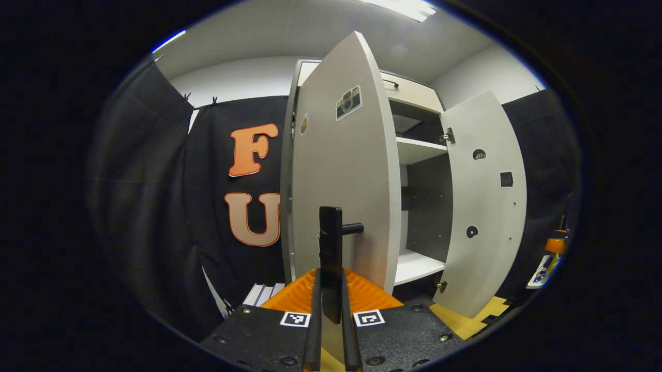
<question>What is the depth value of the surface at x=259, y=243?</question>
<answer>Around 303 mm</answer>
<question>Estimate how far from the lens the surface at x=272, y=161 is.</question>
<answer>Around 311 mm</answer>
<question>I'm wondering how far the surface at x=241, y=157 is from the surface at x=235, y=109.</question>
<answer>Around 135 mm</answer>
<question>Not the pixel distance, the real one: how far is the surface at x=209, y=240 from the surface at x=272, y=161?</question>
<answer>Around 244 mm</answer>
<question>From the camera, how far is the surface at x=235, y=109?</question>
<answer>Around 290 mm</answer>
